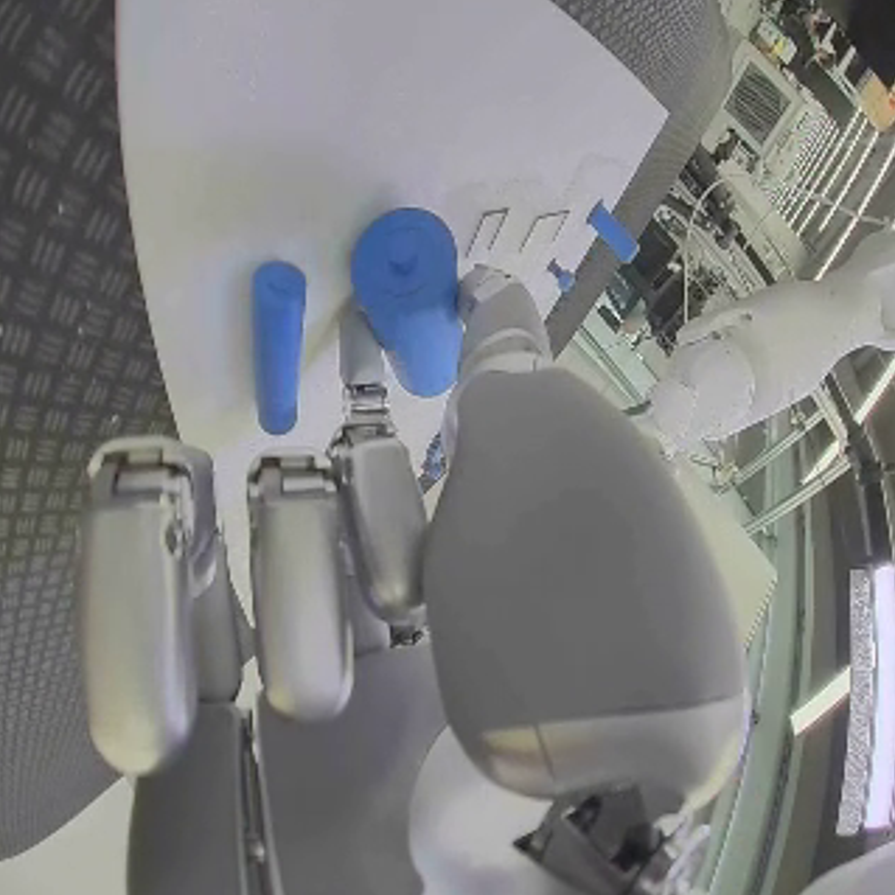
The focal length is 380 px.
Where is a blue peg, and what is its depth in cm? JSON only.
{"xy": [281, 340], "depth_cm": 9.3}
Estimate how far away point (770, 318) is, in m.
0.323
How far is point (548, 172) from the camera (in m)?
0.180
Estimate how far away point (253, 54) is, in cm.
5.6
